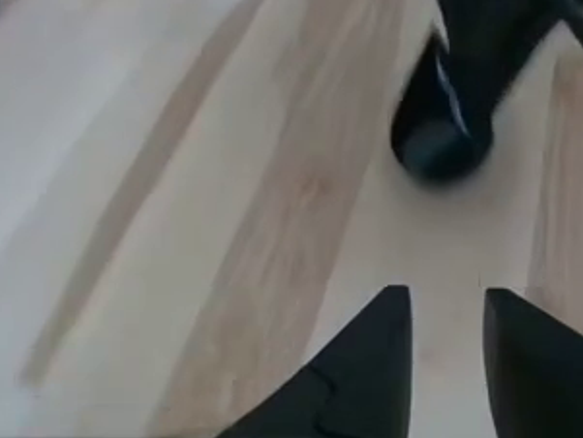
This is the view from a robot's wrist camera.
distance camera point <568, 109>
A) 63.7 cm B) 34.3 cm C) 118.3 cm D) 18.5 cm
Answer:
B
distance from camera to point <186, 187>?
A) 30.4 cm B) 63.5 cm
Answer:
A
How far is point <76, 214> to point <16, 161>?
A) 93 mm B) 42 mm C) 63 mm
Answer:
B
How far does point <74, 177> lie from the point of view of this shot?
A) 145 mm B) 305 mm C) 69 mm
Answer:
B
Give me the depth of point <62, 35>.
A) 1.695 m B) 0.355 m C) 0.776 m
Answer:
B
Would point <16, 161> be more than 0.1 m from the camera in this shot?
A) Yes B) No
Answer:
A
